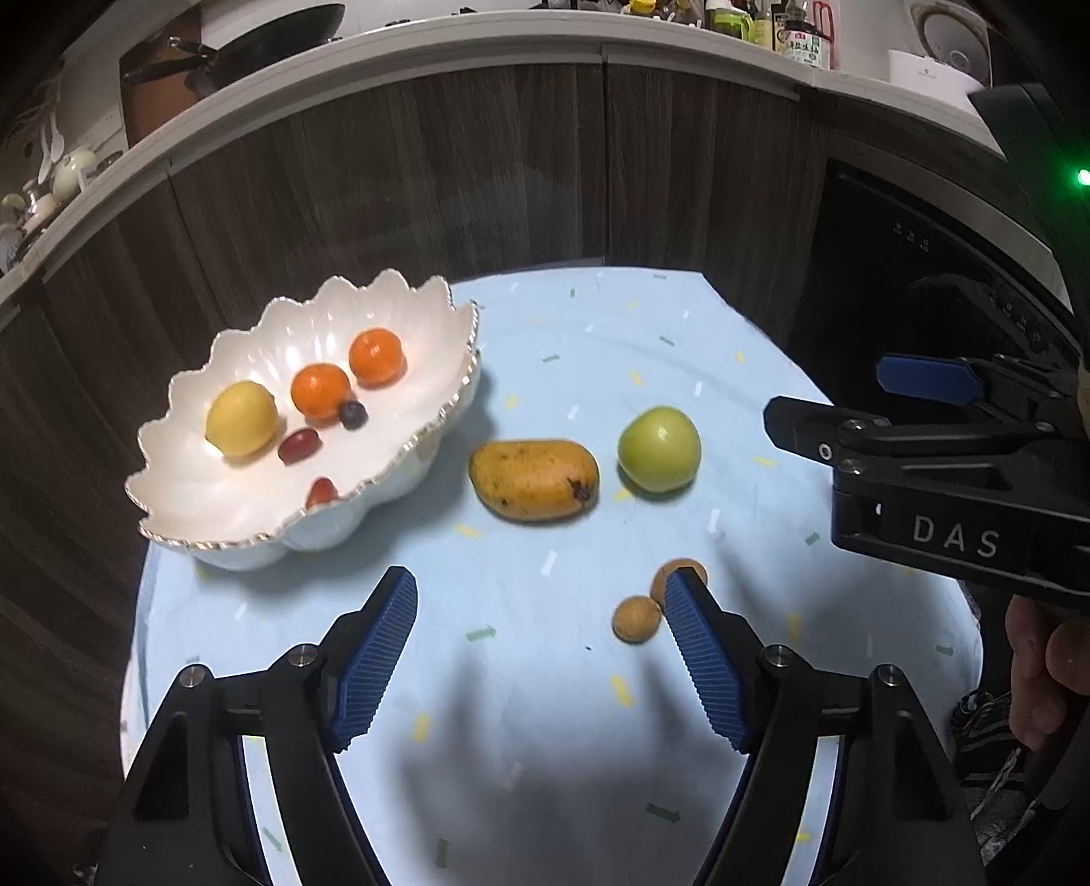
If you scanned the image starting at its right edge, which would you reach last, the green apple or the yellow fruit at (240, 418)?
the yellow fruit
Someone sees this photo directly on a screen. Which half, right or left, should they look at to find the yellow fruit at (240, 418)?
left
